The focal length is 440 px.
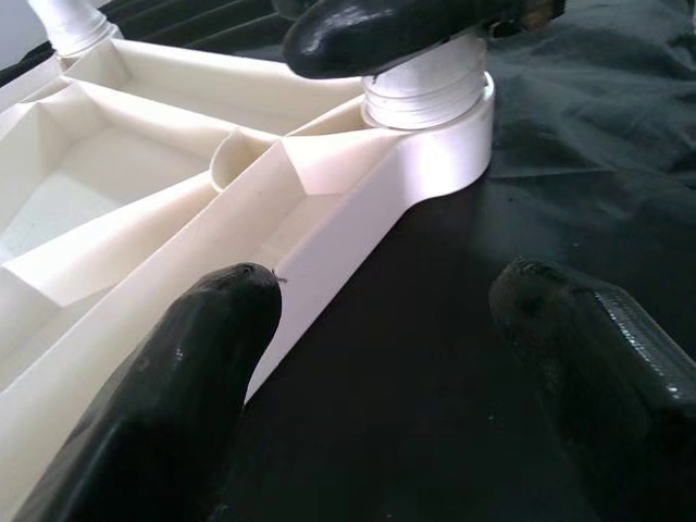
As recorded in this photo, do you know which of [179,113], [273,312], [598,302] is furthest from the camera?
[179,113]

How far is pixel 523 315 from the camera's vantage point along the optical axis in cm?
8.7

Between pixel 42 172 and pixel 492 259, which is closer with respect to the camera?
pixel 492 259

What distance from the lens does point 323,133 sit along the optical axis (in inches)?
8.16

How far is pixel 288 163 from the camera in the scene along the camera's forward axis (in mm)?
204

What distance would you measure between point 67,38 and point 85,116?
95 mm

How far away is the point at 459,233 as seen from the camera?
190 mm

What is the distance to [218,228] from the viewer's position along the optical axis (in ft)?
0.593

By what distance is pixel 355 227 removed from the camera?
0.181 meters

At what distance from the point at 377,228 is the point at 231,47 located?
308 mm

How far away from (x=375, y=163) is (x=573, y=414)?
130 mm

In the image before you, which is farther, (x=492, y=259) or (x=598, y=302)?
(x=492, y=259)

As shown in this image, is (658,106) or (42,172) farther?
(42,172)

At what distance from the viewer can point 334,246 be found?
0.174 m

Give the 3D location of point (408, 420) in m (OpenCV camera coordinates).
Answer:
(0.019, 0.051, 0.144)

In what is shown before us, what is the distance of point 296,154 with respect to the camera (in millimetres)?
203

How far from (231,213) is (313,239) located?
0.144ft

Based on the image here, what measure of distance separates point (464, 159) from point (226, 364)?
6.26 inches

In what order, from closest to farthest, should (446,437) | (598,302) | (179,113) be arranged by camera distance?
(598,302)
(446,437)
(179,113)

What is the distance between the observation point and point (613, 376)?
0.062 metres

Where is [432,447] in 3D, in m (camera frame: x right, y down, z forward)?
(0.025, 0.057, 0.136)

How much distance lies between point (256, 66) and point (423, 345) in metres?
0.199

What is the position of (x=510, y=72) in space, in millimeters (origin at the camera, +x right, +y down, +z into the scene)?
(91, -110, 250)
